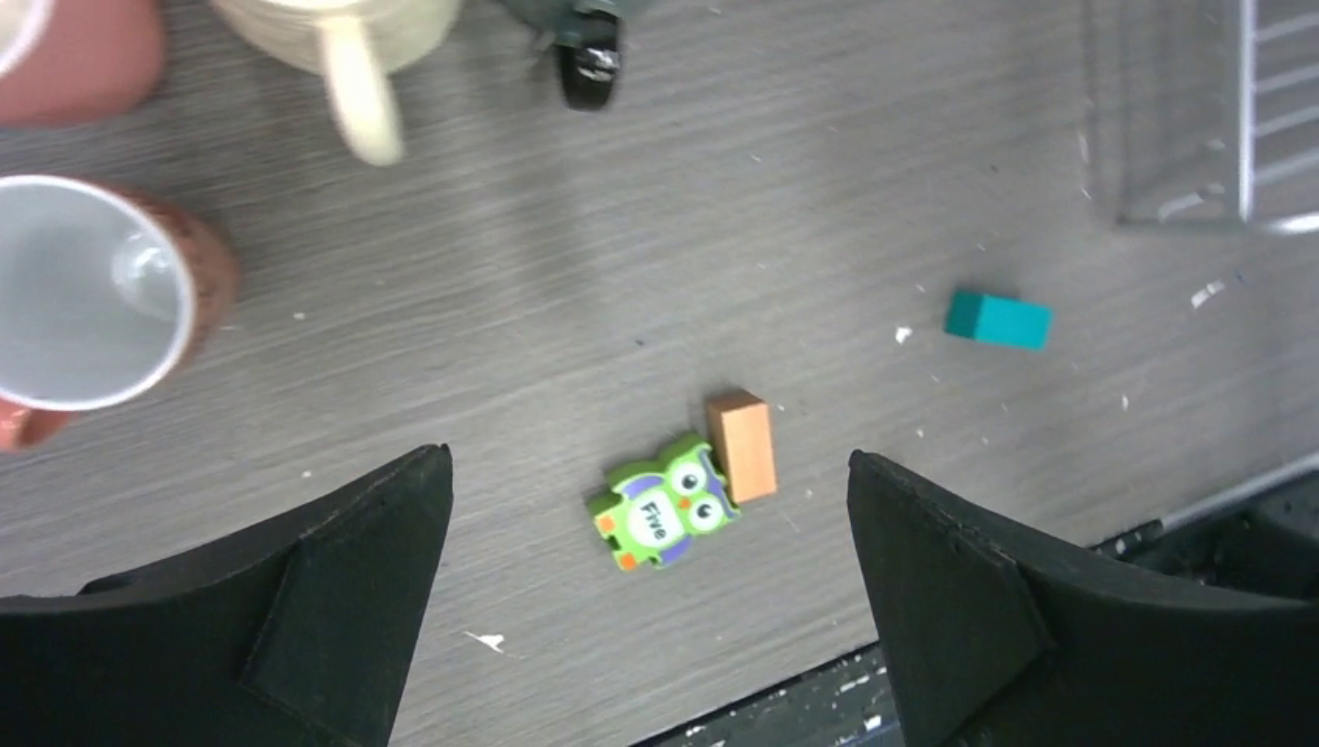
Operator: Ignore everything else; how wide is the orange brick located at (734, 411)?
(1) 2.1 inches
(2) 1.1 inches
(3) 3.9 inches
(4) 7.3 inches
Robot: (2)
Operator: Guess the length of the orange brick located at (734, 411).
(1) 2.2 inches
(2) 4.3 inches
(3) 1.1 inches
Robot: (1)
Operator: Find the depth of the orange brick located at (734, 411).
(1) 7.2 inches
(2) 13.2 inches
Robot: (2)
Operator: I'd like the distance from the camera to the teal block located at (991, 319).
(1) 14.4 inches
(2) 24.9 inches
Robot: (1)
